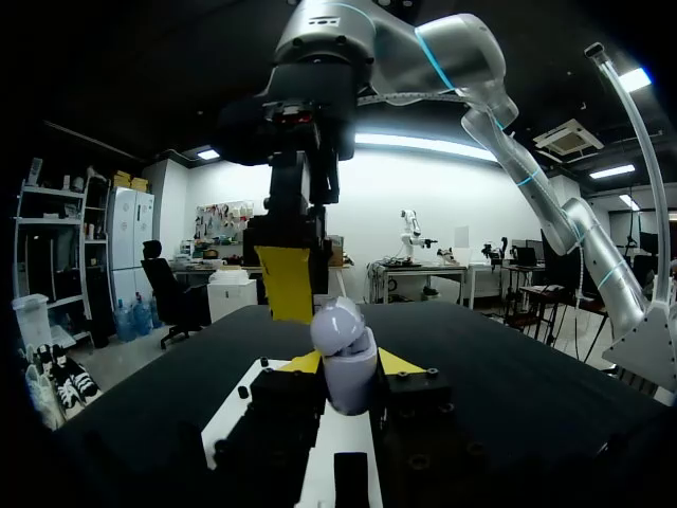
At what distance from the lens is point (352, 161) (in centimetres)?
307.6

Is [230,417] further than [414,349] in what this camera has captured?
No

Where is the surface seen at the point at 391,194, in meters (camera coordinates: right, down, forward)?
(0.549, -1.048, 3.094)

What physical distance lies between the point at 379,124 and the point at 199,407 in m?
3.35

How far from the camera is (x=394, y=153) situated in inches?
122.12

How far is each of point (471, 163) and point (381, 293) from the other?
2767 millimetres

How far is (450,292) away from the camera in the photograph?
3.10m

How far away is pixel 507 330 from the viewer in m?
0.39

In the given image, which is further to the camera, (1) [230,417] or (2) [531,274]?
(2) [531,274]

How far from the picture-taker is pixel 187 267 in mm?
2407

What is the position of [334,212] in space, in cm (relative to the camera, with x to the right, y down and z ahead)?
(-27.0, -76.2, 307.0)

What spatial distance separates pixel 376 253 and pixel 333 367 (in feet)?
9.97

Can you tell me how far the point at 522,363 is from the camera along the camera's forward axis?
0.823ft

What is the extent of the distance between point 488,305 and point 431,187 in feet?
7.03

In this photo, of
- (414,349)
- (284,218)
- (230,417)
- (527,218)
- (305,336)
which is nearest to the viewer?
(284,218)

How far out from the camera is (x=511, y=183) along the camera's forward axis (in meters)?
3.17

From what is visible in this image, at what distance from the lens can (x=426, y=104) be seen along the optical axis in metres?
2.60

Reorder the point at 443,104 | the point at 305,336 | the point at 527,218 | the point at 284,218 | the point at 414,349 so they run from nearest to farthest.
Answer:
the point at 284,218 → the point at 414,349 → the point at 305,336 → the point at 443,104 → the point at 527,218

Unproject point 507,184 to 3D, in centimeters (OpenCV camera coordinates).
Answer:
(278.3, -148.6, 316.0)

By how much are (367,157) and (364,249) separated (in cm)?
141.2

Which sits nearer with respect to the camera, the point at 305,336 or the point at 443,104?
the point at 305,336

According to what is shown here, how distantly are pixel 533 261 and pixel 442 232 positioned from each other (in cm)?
143.1

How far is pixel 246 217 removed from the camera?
2985 mm
